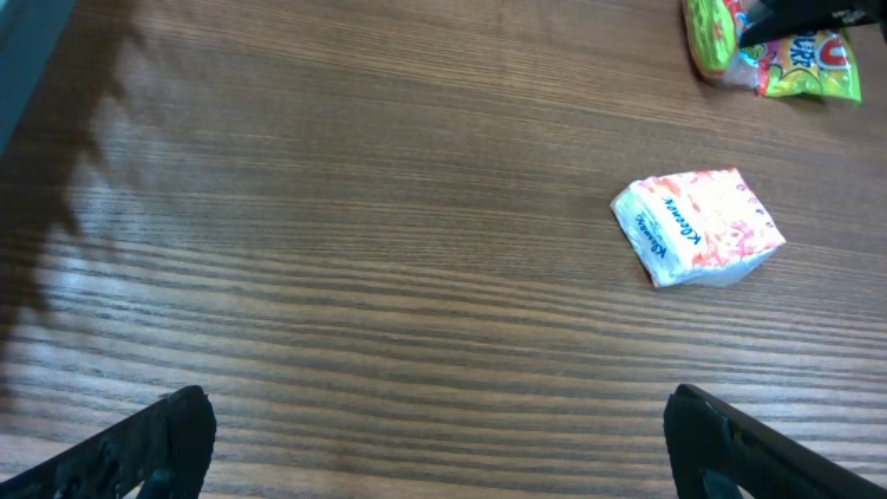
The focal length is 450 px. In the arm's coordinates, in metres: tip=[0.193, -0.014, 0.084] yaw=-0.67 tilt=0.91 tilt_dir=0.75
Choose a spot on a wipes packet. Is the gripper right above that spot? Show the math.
Wipes packet: at (700, 230)
Spot straight below the gripper: (393, 433)
Offset right in the picture ~ 0.144 m
Offset up in the picture ~ 0.095 m
Picture right, in the arm's axes = (cos(yaw), sin(yaw)) = (cos(-0.67), sin(-0.67)) = (0.784, -0.621)
Picture up, in the arm's axes = (-sin(yaw), cos(yaw)) = (0.621, 0.784)
Move = offset right * picture right + offset up * picture up = 0.144 * (0.784, -0.621) + 0.095 * (0.621, 0.784) = (0.172, -0.015) m
New position = tip + move = (0.193, -0.014) + (0.172, -0.015) = (0.365, -0.029) m
Distance to move = sqrt(0.172**2 + (-0.015)**2) = 0.173 m
Lined up (within 0.02 m)? 0.173 >= 0.02, so no
